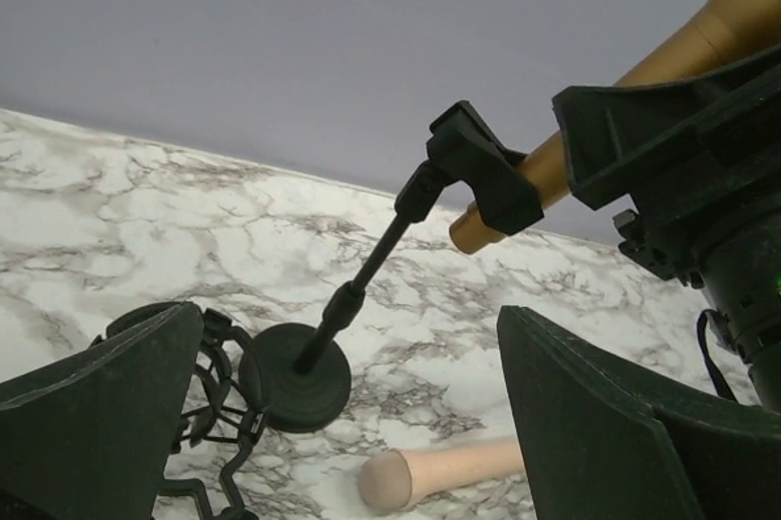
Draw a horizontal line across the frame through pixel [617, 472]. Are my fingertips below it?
Nope
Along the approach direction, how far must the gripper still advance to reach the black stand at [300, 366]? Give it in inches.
5.7 in
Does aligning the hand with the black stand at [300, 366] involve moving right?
Nope
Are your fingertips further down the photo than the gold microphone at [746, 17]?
Yep
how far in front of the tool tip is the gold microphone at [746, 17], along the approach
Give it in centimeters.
12.7 cm
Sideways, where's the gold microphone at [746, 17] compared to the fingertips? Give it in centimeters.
Right: 15.9 cm
